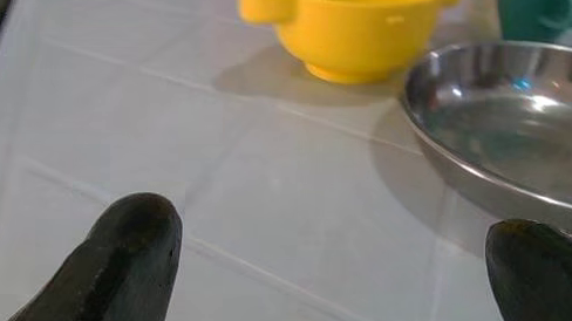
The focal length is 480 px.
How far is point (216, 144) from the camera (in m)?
0.252
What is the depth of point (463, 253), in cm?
19.4
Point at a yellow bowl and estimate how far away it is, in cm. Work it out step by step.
Location: (356, 18)
Edge pixels: (245, 20), (435, 20)
Apparent span = 435 - 245 = 190 px
Real span ≈ 10.8 cm
Depth = focal length · real span / apparent span = 480 · 10.8 / 190 = 27.3 cm
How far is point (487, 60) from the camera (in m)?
0.282
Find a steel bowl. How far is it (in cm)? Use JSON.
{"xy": [553, 135], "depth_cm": 25.8}
